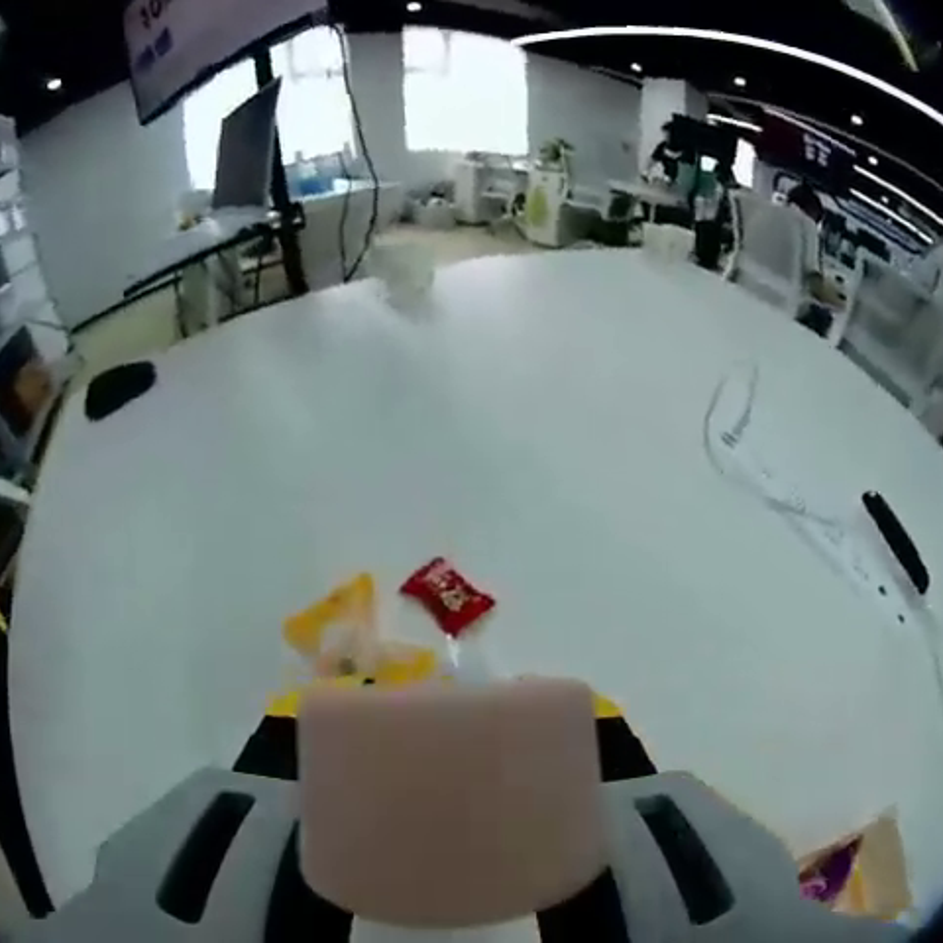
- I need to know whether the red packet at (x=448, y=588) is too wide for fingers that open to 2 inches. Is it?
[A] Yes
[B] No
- B
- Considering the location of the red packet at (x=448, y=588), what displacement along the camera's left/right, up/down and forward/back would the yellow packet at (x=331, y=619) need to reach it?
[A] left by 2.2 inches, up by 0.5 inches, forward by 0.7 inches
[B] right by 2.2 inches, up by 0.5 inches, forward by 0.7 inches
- B
